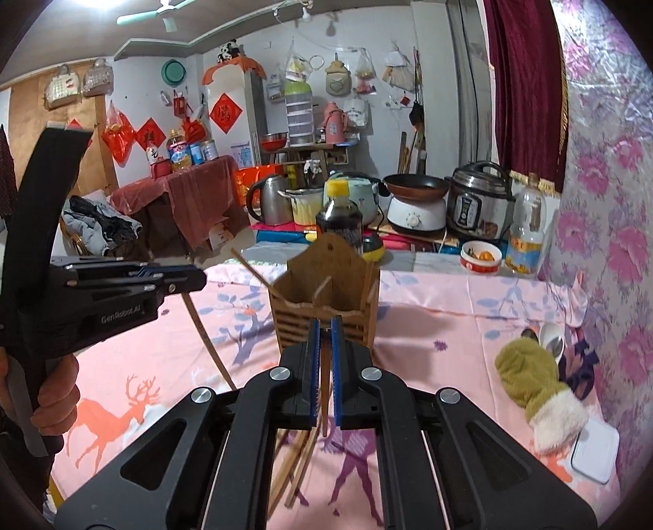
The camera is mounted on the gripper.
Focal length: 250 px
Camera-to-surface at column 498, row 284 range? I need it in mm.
500 mm.

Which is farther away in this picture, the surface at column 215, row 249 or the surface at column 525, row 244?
The surface at column 215, row 249.

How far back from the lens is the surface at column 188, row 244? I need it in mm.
1705 mm.

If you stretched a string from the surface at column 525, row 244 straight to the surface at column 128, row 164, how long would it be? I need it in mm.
2924 mm.

